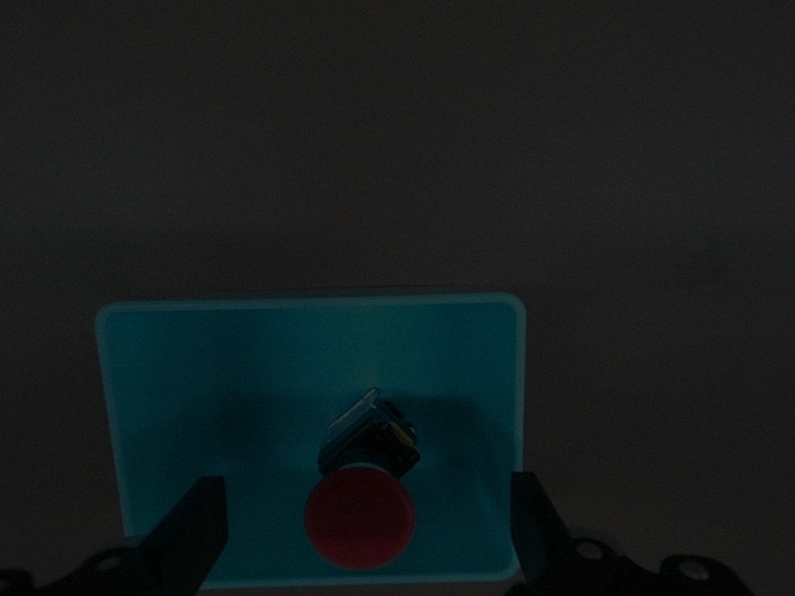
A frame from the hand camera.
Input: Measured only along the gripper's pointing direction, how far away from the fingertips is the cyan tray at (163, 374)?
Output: 2.9 cm
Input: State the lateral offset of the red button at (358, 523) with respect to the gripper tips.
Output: left by 0.4 cm
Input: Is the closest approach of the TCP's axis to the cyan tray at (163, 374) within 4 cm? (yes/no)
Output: no
